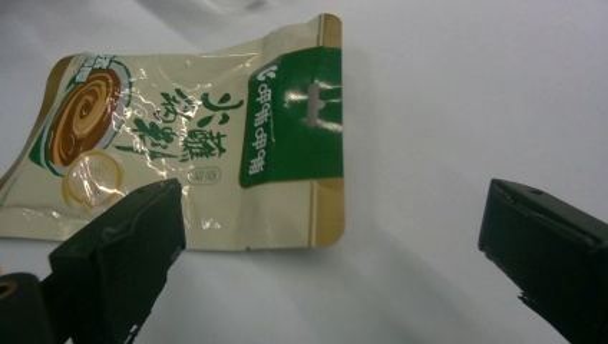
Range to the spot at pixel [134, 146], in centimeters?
15.2
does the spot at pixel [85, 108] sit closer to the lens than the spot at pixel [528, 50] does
Yes.
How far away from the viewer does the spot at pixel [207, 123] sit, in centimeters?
16.5
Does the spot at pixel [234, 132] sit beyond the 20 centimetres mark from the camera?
No.
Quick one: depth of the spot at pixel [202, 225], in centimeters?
13.8
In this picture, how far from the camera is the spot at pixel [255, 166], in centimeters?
13.8
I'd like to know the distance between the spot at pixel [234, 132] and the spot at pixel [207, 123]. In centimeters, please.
1.9
